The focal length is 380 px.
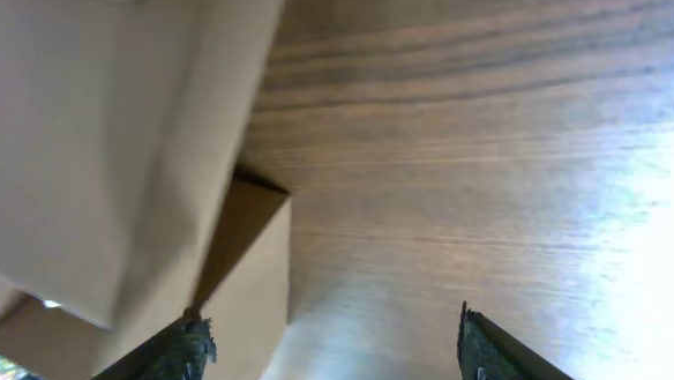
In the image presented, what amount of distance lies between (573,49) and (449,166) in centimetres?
6.0

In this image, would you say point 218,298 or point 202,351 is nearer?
point 202,351

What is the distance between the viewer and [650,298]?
16.1cm

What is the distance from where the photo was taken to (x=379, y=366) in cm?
26.9

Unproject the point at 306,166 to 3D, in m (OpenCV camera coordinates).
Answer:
(-0.015, -0.011, 0.188)

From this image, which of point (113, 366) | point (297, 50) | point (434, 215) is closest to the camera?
point (113, 366)

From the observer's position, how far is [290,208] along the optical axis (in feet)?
0.68

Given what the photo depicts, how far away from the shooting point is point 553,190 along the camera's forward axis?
14.9 cm

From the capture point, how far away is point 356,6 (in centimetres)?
13.7

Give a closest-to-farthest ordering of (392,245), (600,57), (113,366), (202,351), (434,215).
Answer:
(113,366) → (202,351) → (600,57) → (434,215) → (392,245)

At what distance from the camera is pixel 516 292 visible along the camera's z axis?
0.18m

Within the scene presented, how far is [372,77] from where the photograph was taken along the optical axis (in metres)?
0.15

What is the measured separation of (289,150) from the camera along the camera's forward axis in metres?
0.19

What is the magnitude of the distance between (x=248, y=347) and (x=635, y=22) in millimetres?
223

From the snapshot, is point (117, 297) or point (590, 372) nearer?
point (117, 297)

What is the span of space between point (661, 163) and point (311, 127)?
5.27 inches

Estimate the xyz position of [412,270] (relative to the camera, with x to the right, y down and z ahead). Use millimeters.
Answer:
(41, 44, 202)

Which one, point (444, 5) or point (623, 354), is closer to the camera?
point (444, 5)

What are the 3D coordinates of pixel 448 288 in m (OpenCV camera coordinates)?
(0.060, 0.053, 0.201)

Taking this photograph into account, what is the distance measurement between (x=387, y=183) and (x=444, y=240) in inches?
1.62

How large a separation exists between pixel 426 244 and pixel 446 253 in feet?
0.04

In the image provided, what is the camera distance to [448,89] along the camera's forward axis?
141 millimetres

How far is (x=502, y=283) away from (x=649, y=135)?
91 millimetres
